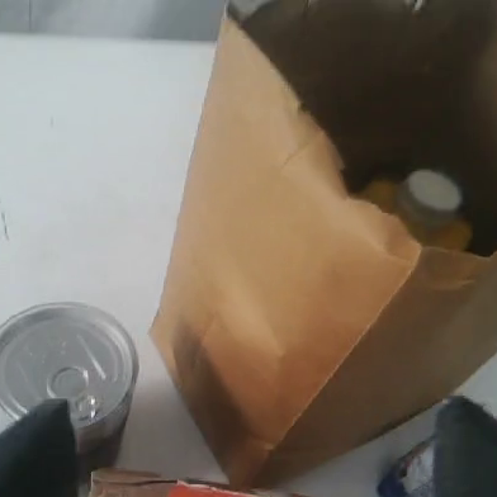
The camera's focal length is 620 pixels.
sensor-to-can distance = 30.9 centimetres
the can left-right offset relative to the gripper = Left 9.4 centimetres
